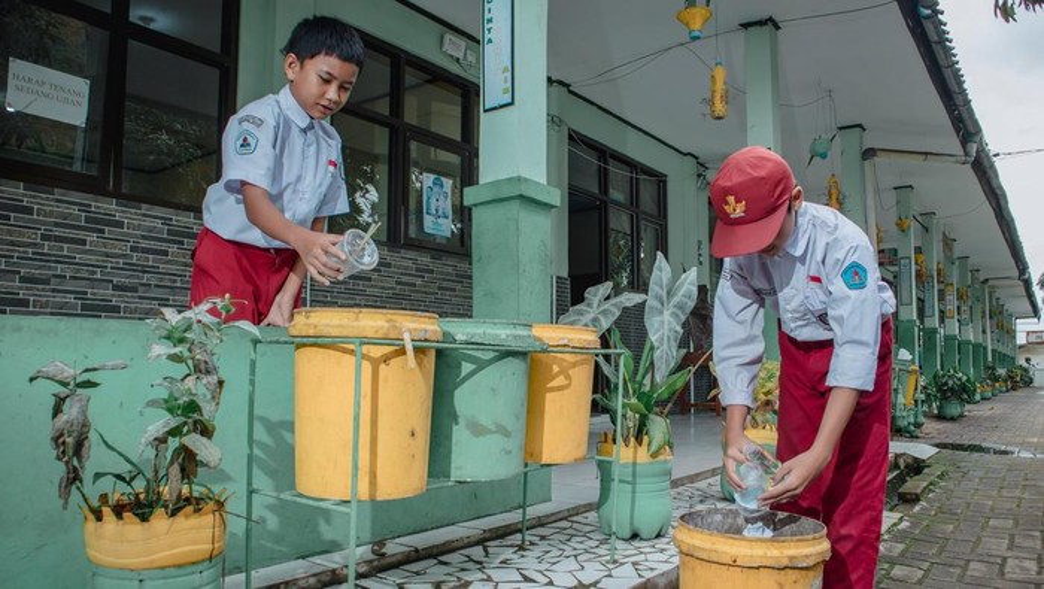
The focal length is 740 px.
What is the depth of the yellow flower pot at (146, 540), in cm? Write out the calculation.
Endpoints: (83, 539), (225, 533)
Real size ~ 34.1 cm
Size in pixels = sqrt((225 - 83)**2 + (539 - 533)**2) = 142 px
Distance from the camera = focal length * real size / size in pixels = 740 * 34.1 / 142 = 177.7 cm
